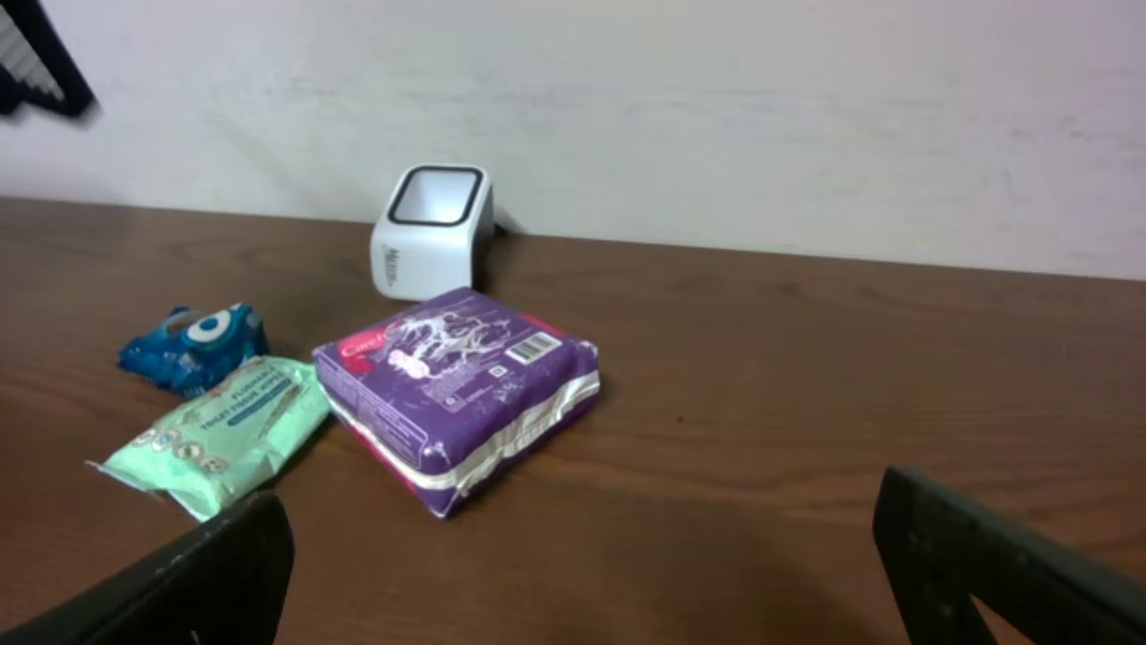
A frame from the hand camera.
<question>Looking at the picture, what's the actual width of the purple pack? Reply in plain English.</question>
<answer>Around 11.9 centimetres across.</answer>
